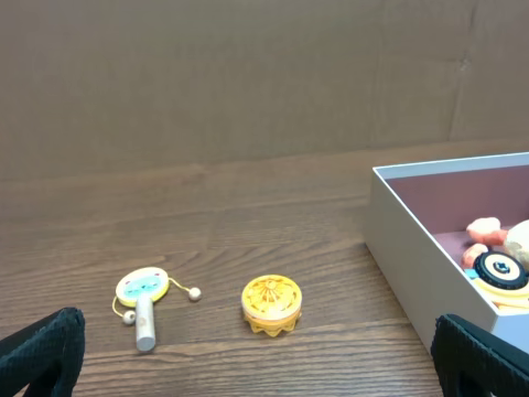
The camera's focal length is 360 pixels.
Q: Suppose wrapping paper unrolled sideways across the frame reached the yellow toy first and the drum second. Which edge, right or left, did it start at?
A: Right.
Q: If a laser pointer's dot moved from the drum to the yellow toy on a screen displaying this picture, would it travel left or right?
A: Right.
